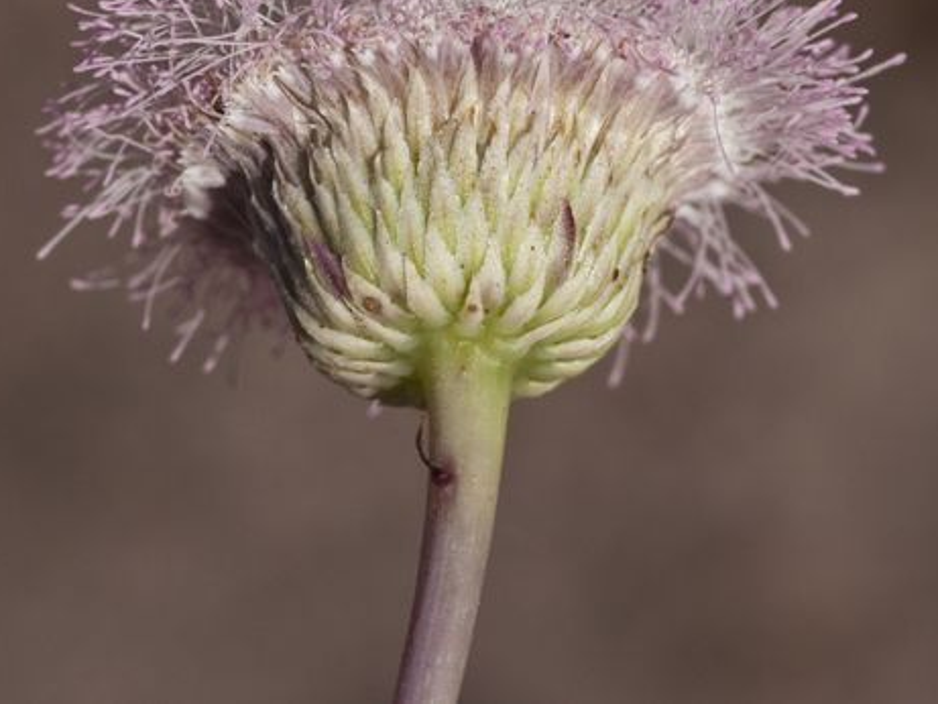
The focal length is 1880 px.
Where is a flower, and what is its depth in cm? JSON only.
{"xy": [454, 96], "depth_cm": 5.7}
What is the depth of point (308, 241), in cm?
5.7
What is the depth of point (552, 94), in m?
0.06
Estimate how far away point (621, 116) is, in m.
0.06
